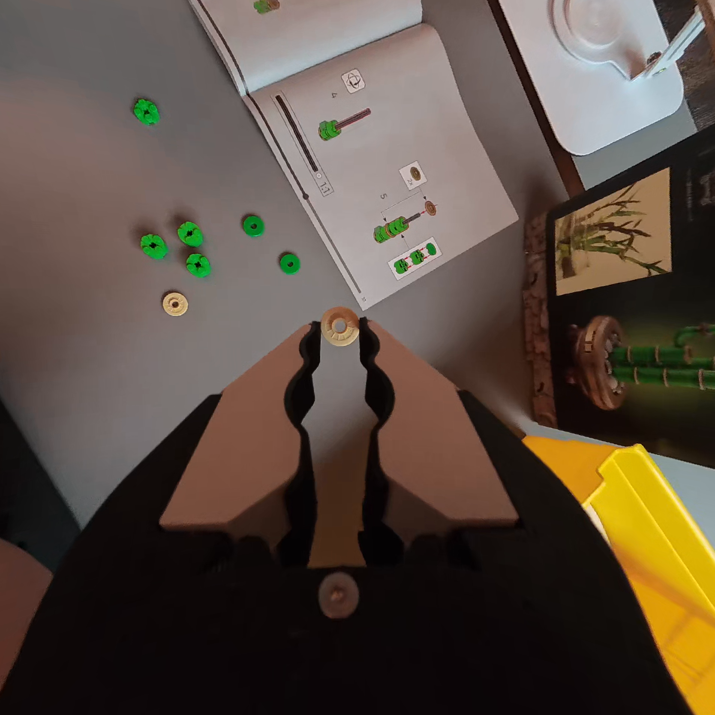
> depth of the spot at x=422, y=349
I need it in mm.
308 mm
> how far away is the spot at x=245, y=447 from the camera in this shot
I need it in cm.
7.8 cm
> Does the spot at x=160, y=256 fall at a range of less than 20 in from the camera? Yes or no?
Yes
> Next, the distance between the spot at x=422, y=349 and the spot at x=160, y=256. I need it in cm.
22.2 cm
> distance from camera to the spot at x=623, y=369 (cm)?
24.8 cm
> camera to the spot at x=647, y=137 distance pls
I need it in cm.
36.3 cm
